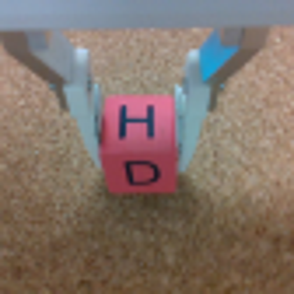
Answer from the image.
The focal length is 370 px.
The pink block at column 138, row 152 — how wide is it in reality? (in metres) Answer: about 0.033 m
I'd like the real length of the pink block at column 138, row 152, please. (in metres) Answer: about 0.051 m
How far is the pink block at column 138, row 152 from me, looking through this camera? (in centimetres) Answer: about 17.1 cm
